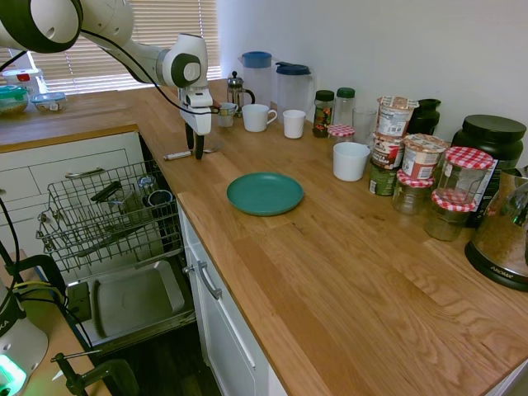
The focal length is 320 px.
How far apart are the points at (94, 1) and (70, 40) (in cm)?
12.0
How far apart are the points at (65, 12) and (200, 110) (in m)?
0.458
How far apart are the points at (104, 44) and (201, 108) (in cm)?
30.6
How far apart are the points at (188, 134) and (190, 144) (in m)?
0.036
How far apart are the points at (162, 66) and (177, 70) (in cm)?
3.8
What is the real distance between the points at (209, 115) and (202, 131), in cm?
5.1
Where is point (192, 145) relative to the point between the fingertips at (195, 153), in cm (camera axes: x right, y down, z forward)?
-1.6, -2.8, 2.5
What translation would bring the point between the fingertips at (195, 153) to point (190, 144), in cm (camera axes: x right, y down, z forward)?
-2.1, -3.1, 2.1
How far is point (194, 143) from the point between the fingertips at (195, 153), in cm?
4.3
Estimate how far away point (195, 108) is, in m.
0.892
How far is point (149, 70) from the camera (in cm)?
81.4
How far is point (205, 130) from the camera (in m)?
0.918
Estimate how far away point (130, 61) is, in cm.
80.2
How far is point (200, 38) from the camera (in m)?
0.857
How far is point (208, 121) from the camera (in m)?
0.910
